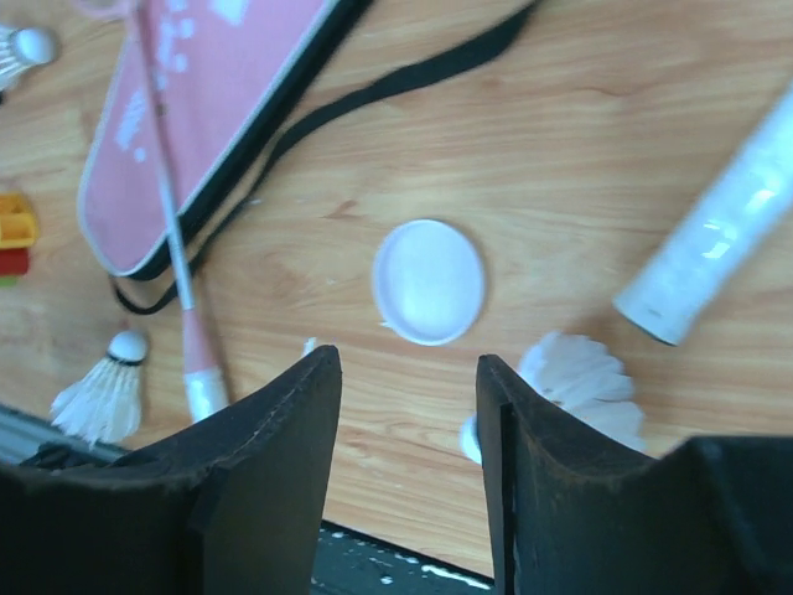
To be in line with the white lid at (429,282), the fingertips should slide 0.7 cm to the right.
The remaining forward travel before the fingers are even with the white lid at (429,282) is 10.6 cm.
